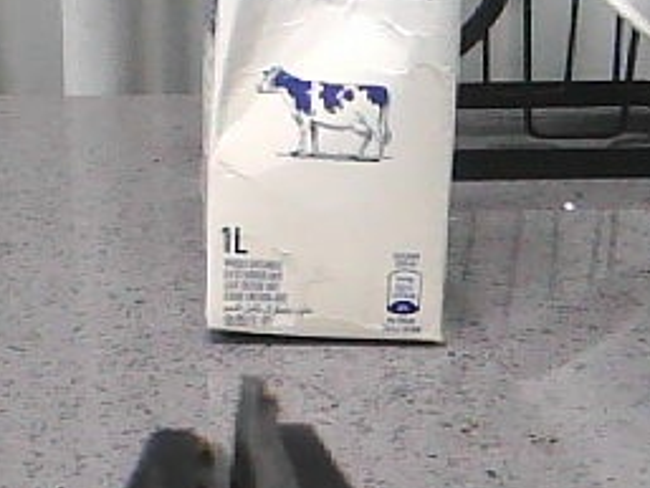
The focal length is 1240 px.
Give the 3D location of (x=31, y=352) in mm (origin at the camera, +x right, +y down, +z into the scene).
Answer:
(-92, 34, 386)

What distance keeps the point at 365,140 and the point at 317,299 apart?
53mm

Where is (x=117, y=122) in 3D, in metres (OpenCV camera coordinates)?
(-0.111, -0.065, 0.657)

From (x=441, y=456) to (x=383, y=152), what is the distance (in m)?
0.09

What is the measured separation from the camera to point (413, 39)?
14.04 inches

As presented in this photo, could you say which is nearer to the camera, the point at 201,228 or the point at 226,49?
the point at 226,49

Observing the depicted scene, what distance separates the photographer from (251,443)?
110 mm

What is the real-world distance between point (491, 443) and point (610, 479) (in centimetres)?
3.2

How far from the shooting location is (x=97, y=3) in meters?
0.70

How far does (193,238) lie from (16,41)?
28.8 cm

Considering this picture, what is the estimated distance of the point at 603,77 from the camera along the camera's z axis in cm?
69.0

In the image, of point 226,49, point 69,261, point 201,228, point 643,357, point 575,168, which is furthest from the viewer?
point 575,168

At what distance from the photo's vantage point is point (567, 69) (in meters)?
0.68

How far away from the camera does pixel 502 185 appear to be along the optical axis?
1.832ft

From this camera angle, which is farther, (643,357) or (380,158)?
(643,357)

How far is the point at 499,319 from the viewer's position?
0.42 m

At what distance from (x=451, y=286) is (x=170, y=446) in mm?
341

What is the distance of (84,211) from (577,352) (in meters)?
0.22

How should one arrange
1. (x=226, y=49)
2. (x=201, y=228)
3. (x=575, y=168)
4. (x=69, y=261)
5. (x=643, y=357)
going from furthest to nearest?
(x=575, y=168), (x=201, y=228), (x=69, y=261), (x=643, y=357), (x=226, y=49)

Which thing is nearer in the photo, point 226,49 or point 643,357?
point 226,49

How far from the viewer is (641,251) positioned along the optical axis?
0.48 metres

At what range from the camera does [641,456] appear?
0.34m

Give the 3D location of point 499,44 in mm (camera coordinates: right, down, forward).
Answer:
(92, -107, 675)
